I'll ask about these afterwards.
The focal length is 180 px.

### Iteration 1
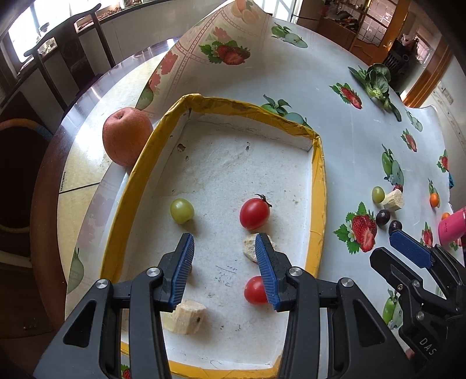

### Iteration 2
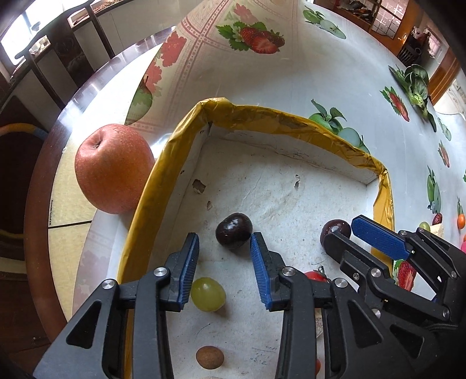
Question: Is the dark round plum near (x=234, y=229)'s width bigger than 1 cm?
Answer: yes

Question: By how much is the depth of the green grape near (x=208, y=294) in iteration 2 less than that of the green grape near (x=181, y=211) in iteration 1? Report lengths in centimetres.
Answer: 6.8

